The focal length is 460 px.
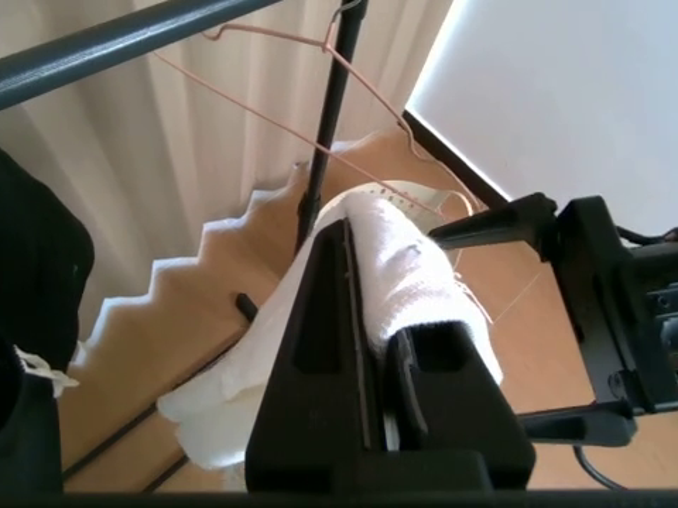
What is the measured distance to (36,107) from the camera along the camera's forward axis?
2.292 ft

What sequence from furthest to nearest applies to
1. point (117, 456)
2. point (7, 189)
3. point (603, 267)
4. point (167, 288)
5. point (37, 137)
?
point (167, 288), point (117, 456), point (37, 137), point (7, 189), point (603, 267)

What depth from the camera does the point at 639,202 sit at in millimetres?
1361

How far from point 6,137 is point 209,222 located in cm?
79.1

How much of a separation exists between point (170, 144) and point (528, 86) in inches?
42.06

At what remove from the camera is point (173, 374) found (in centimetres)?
131.0

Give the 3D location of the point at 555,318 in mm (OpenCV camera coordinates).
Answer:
(747, 220, 1613)

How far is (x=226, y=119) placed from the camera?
109.8cm

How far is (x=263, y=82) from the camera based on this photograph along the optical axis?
3.598ft

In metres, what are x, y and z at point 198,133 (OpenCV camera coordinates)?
(-0.331, -0.286, 1.077)

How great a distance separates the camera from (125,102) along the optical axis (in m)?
0.83

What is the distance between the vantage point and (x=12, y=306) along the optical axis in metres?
0.48

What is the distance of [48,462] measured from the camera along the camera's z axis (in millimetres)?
565

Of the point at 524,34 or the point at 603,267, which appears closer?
the point at 603,267

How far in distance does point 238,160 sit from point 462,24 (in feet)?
2.71

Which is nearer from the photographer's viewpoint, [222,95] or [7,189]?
[7,189]

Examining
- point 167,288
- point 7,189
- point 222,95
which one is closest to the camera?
point 7,189

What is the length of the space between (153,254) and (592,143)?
52.68 inches

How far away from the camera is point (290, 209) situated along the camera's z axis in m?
1.63

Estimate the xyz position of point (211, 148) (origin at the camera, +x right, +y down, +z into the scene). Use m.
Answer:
(-0.324, -0.268, 1.160)

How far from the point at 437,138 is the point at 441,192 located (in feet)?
1.88

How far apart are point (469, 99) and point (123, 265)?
4.008ft

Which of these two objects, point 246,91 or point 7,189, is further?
point 246,91
